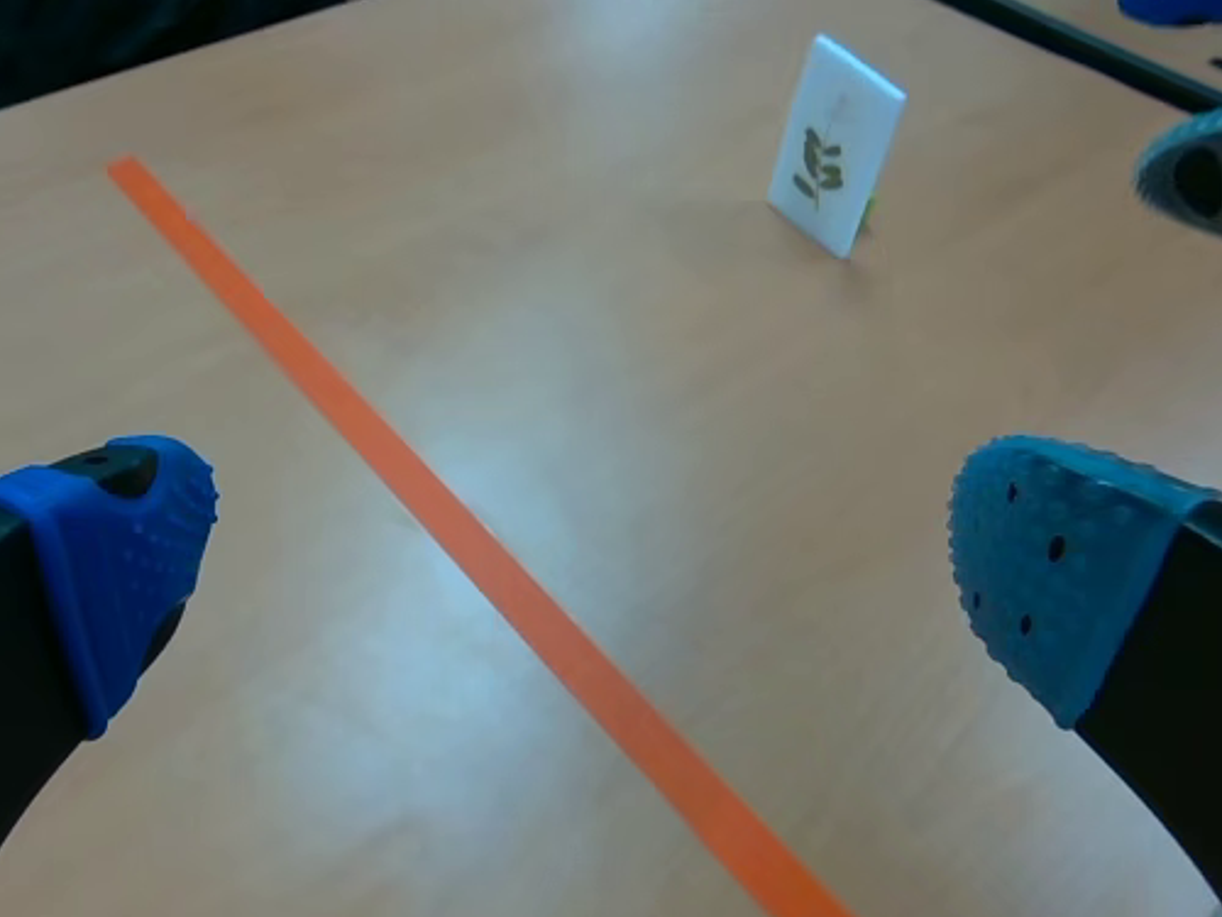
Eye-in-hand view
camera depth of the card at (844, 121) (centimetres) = 47.2
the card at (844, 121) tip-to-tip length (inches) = 3.5
